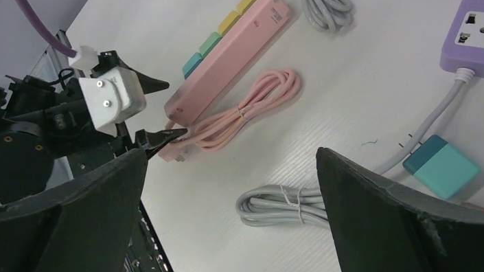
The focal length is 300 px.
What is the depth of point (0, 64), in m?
0.78
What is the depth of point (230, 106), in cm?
43.1
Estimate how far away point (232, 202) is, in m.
0.39
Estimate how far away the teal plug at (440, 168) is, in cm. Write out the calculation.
Real span ≈ 4.0 cm
Endpoints: (426, 185), (456, 149)
Span in the image = √((456 − 426)² + (185 − 149)²) = 47 px
Distance from the camera = focal length × real span / span in the image = 300 × 4.0 / 47 = 25.5 cm
